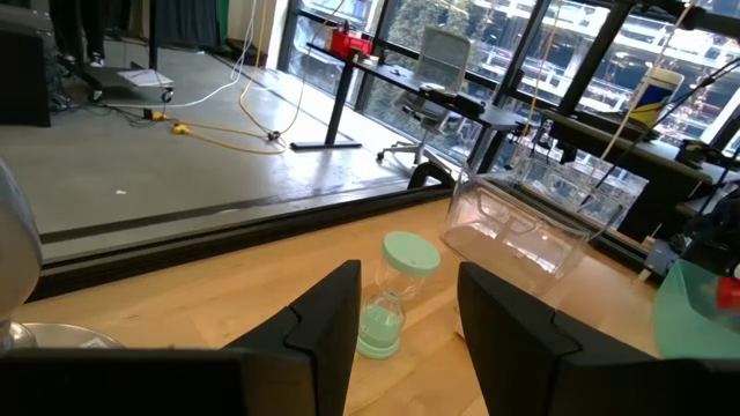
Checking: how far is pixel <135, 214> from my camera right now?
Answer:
around 1.694 metres
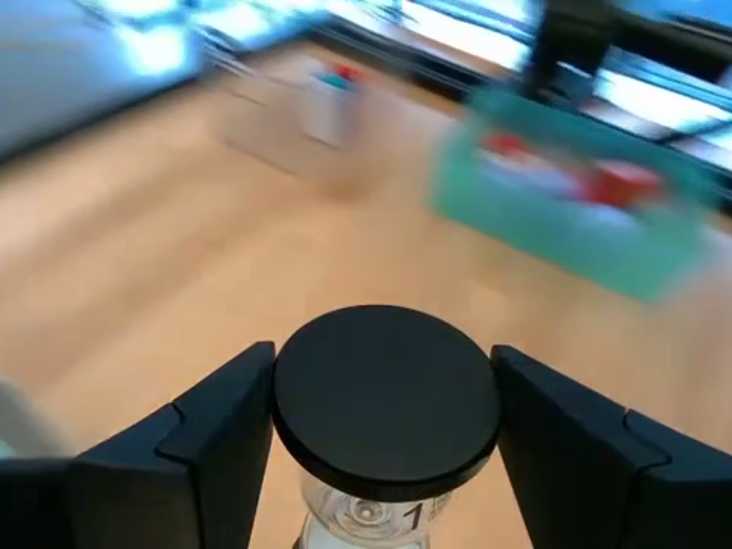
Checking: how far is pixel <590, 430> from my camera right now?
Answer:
around 0.069 metres
